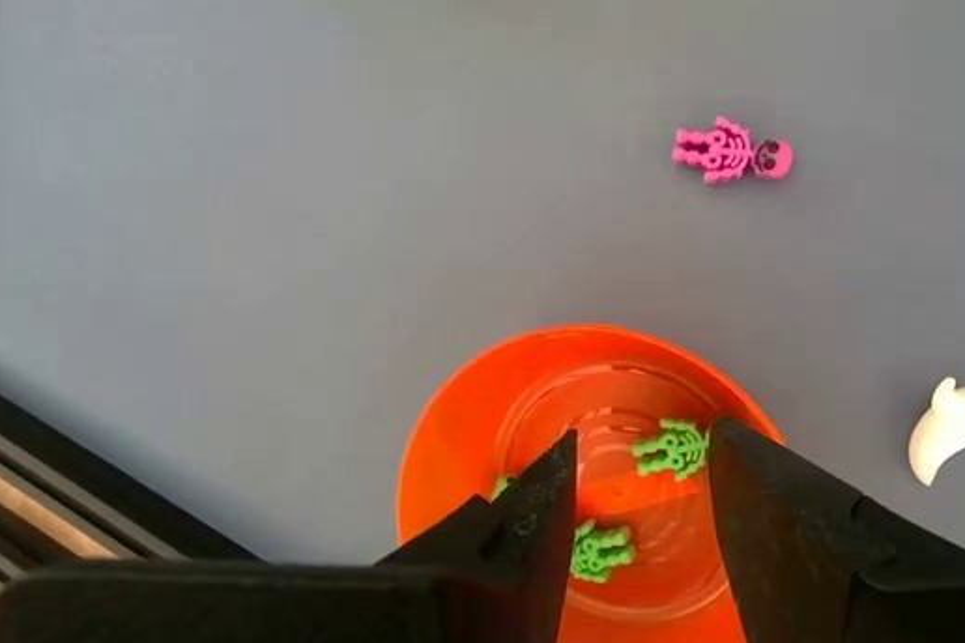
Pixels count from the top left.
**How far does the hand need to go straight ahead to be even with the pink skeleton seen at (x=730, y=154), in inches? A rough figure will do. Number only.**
4

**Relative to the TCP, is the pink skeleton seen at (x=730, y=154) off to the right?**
yes

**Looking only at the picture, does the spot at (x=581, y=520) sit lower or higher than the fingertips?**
lower

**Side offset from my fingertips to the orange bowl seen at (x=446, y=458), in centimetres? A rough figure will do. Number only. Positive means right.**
-5

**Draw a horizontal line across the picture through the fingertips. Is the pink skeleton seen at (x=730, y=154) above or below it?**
above

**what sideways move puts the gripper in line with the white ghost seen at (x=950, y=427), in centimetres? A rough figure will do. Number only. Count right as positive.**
10

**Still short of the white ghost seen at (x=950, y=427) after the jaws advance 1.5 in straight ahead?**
yes

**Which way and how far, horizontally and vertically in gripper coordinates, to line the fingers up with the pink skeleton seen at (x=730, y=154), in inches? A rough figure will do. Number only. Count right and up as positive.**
[1, 2]

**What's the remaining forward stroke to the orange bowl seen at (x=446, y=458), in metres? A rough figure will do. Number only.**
0.07

